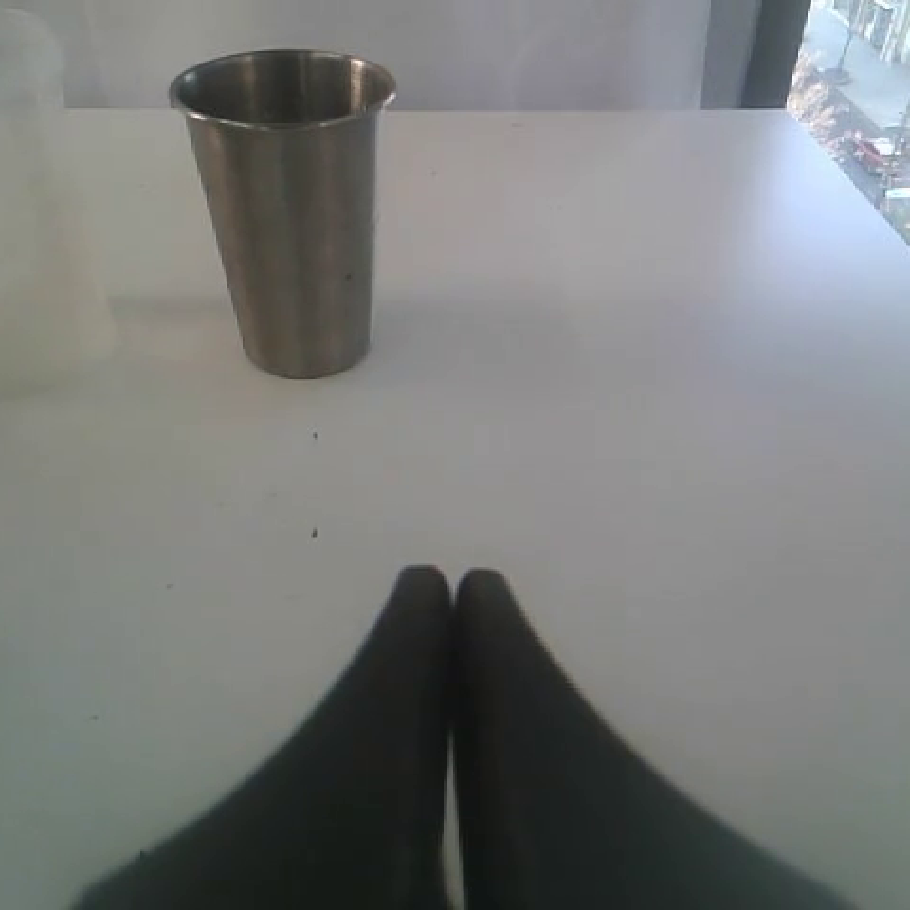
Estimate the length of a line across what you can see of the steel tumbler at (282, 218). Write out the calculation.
Real size: about 14.3 cm
Endpoints: (282, 50), (282, 376)
Apparent size = 376 - 50 = 326 px
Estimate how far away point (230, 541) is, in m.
0.345
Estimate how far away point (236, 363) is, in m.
0.442
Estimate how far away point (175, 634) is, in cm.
31.0
